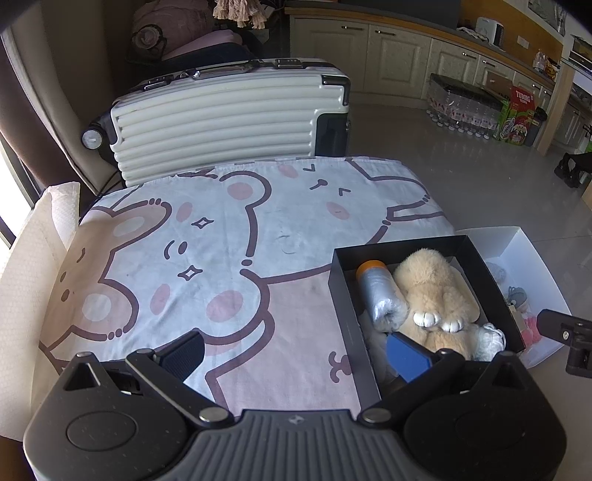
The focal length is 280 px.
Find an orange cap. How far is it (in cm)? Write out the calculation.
Pixel: (370, 266)
Endpoints: (356, 273), (382, 262)
Size in pixels = √((382 − 356)² + (273 − 262)²) = 28 px
True size ≈ 3.6 cm
Distance from the camera = focal length × true size / size in pixels = 280 × 3.6 / 28 = 36.0 cm
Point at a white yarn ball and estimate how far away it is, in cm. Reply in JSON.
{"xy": [490, 339], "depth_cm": 25.7}
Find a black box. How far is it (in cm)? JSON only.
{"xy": [342, 296], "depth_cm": 30.1}
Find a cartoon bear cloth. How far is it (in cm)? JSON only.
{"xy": [207, 237], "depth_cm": 41.6}
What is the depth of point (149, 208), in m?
0.466
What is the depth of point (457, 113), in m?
1.042
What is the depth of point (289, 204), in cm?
46.2
